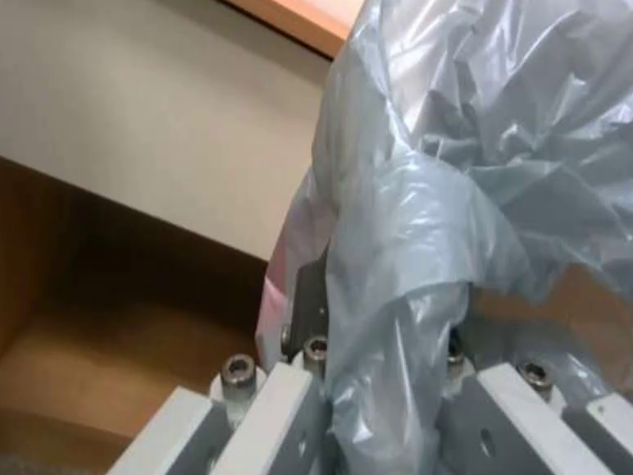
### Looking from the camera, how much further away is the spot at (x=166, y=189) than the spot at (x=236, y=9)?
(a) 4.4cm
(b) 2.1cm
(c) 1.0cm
(a)

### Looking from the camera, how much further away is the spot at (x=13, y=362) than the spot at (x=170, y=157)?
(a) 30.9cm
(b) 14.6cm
(b)

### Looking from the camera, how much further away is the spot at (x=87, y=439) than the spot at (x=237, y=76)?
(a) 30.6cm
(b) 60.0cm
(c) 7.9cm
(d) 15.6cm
(d)

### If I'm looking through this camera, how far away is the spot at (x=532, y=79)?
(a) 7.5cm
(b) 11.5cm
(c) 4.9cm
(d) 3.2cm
(b)

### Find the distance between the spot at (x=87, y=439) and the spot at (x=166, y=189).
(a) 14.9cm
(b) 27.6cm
(b)

